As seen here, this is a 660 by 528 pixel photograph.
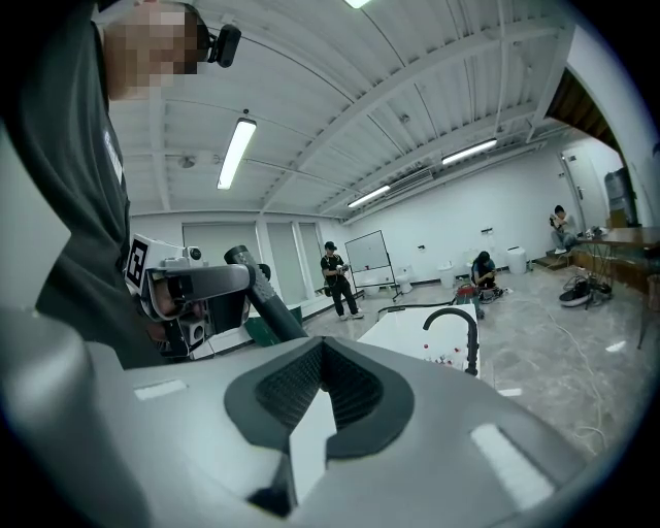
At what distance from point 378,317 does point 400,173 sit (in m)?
3.381

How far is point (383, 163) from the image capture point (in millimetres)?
2871

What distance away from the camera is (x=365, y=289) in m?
4.844

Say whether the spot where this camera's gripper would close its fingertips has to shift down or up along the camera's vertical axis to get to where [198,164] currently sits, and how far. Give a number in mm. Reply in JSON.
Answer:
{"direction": "up", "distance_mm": 1172}

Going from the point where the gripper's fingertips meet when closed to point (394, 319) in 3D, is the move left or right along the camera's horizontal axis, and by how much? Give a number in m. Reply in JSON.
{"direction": "right", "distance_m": 0.637}

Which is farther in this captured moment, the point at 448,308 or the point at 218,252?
the point at 218,252

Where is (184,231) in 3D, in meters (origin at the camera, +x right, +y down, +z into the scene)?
(-2.879, -0.563, 2.452)

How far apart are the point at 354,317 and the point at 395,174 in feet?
11.516

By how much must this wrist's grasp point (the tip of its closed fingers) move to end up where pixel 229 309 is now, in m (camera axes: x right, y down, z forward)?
(-0.120, 0.013, 0.072)

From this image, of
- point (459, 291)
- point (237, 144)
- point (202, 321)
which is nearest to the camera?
point (202, 321)

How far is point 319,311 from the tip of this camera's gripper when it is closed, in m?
4.271

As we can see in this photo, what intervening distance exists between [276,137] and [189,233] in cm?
252.0

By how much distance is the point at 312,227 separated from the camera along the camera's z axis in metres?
4.823

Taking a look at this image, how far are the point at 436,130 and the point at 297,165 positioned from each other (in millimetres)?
2531

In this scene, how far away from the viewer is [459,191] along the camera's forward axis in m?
3.161

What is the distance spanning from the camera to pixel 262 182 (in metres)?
2.644

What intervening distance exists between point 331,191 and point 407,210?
7.667 feet

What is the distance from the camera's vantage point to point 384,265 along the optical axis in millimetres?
3904

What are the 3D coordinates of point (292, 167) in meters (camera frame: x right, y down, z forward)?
(-0.592, -1.564, 2.391)

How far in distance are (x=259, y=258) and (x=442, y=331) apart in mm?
3593

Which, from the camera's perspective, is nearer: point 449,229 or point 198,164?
point 198,164

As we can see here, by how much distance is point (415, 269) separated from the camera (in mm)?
4246

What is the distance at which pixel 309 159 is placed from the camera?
6.947ft

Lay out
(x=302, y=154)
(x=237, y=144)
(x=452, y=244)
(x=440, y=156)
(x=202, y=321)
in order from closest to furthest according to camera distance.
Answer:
1. (x=202, y=321)
2. (x=237, y=144)
3. (x=302, y=154)
4. (x=440, y=156)
5. (x=452, y=244)

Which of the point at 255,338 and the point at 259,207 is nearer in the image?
the point at 255,338

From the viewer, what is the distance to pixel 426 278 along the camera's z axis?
403.7 centimetres

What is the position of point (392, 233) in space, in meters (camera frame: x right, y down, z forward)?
(2.026, -0.808, 4.598)
